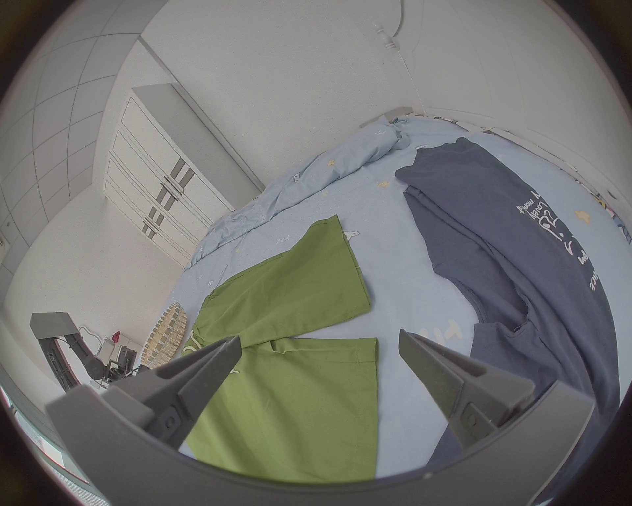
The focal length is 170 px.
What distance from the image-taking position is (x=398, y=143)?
0.500m

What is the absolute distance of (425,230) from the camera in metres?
0.253

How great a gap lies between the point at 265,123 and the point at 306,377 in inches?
69.70

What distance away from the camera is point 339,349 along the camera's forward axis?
200 mm

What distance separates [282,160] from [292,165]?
0.113m

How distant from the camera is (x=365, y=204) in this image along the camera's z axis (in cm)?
39.9

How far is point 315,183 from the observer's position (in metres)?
0.627

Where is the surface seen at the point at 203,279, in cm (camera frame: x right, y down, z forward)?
(-52.8, 12.4, 71.9)

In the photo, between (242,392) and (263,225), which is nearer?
(242,392)

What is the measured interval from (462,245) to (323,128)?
153.0 centimetres

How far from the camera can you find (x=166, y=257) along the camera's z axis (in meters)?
1.954

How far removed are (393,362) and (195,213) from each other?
1.844 m

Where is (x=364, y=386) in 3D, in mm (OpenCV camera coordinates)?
(55, 148, 158)

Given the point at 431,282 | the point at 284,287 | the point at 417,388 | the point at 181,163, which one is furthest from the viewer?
the point at 181,163

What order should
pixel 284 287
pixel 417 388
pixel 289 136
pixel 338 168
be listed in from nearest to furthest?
pixel 417 388 < pixel 284 287 < pixel 338 168 < pixel 289 136

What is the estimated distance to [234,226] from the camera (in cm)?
84.7

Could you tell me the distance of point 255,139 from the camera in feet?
4.525

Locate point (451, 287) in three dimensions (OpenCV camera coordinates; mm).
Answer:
(174, 43, 179)

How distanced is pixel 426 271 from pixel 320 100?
1571 mm

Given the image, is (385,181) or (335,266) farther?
(385,181)

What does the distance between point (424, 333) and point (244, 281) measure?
0.433 metres

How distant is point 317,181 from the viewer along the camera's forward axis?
2.047 ft
